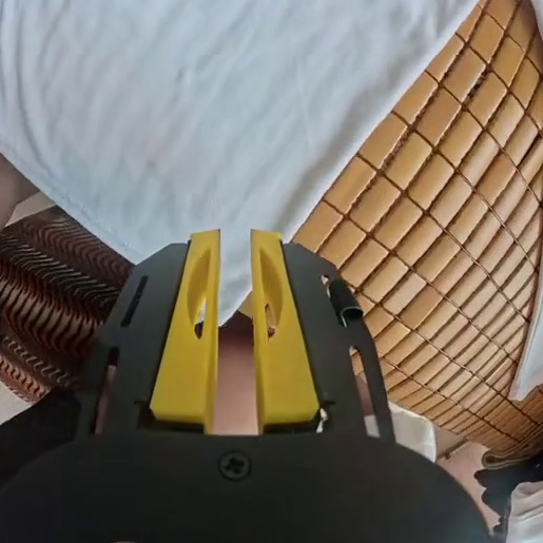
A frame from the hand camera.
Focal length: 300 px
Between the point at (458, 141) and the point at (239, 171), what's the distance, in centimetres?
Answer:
around 16.7 centimetres
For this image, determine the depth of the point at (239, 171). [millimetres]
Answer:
around 203 millimetres
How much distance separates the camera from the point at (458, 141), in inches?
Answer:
around 7.3 inches
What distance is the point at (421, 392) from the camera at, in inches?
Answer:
around 11.8 inches
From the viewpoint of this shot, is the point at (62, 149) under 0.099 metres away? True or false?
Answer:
false
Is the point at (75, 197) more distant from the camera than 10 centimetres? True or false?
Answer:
true
